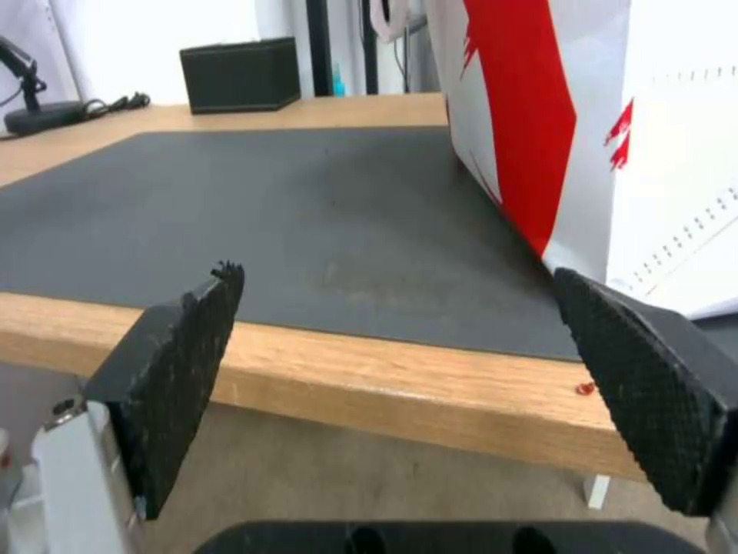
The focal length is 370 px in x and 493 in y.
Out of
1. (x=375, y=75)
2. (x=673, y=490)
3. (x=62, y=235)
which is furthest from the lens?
(x=375, y=75)

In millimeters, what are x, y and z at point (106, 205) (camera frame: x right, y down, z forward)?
(-293, -55, 414)

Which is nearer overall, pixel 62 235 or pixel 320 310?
pixel 320 310

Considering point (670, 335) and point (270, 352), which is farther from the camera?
point (270, 352)

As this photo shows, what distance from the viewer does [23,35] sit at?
0.92 metres

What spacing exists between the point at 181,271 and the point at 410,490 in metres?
0.90

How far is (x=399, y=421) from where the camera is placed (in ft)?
0.67

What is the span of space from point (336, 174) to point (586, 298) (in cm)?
34.9

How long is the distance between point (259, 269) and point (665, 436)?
0.26 meters

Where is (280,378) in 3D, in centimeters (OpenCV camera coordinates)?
(-5.1, 4.6, 21.3)

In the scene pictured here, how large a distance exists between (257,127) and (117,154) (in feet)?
0.71

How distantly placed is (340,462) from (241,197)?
2.813 ft

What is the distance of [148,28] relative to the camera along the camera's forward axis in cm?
88.4

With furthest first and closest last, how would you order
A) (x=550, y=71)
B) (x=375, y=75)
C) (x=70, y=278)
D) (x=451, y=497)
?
(x=375, y=75), (x=451, y=497), (x=70, y=278), (x=550, y=71)

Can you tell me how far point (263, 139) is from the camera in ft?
1.87

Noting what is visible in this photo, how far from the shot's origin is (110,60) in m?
0.94

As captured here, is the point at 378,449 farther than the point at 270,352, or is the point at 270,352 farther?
the point at 378,449

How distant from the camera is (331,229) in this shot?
0.33 m

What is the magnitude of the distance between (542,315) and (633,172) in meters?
0.08

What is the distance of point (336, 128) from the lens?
1.950ft

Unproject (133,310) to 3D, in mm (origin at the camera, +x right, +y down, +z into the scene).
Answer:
(-167, 21, 262)

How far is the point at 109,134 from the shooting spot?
0.70 metres

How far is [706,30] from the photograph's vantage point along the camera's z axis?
16.4 cm
